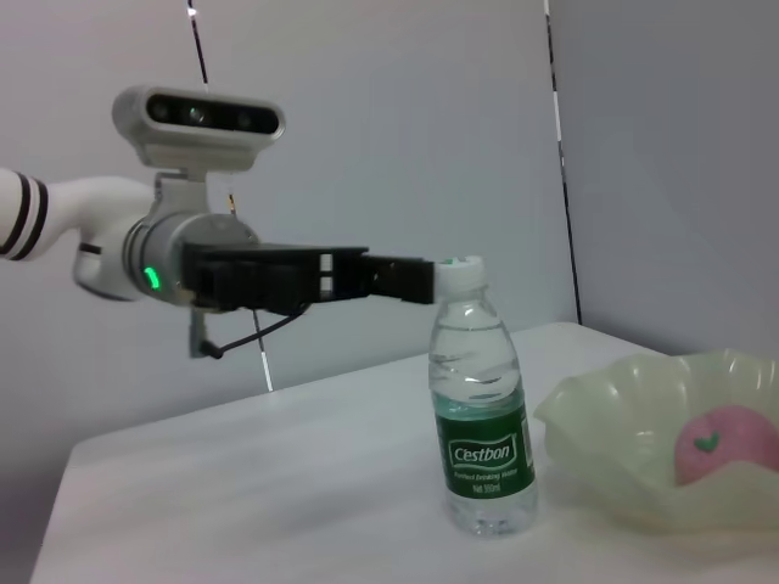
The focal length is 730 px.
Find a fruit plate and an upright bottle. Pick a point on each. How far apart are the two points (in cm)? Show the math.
Fruit plate: pixel (610, 432), depth: about 55.3 cm
Upright bottle: pixel (485, 415), depth: about 45.6 cm
Difference across the image: about 10.8 cm
Depth difference = 55.3 - 45.6 = 9.7 cm
Total distance = sqrt(difference across the image^2 + depth difference^2) = sqrt(10.8^2 + 9.7^2) = 14.5 cm
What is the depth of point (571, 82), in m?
0.86
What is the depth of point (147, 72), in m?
0.77
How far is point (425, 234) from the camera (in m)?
0.88
